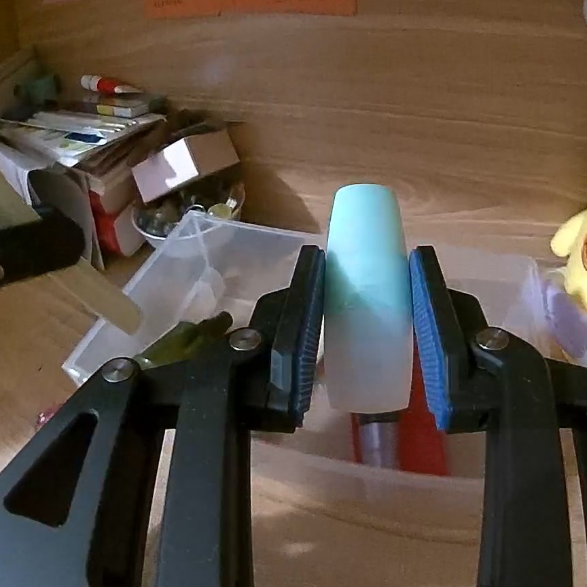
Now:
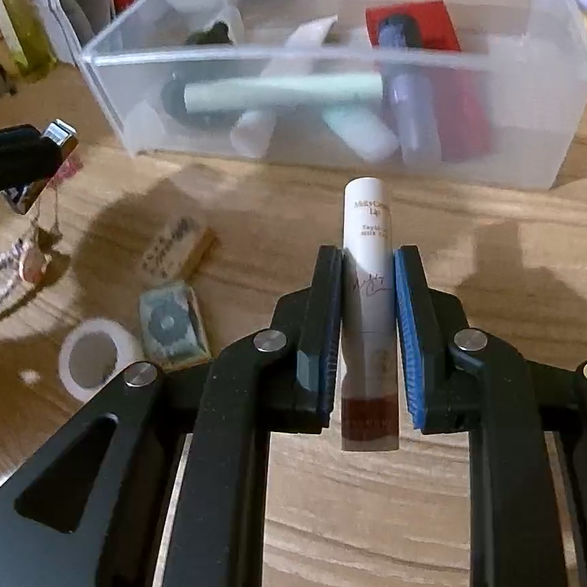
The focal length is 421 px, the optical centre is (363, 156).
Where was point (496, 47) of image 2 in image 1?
hidden
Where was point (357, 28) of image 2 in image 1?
hidden
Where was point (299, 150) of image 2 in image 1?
[275, 476]
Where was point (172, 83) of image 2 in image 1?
hidden
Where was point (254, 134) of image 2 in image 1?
hidden
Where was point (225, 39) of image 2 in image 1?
[205, 332]
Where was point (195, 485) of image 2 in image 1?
on the gripper
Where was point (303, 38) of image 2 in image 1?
hidden
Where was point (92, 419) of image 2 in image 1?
on the gripper
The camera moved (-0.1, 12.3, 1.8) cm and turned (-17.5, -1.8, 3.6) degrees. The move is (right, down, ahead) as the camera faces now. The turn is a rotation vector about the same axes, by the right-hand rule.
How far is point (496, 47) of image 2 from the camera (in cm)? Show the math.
Match in image 1: hidden, so can't triangulate
Depth by eye: about 28.9 cm
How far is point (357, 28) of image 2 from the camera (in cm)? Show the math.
Match in image 1: hidden, so can't triangulate
Depth by eye: about 31.0 cm
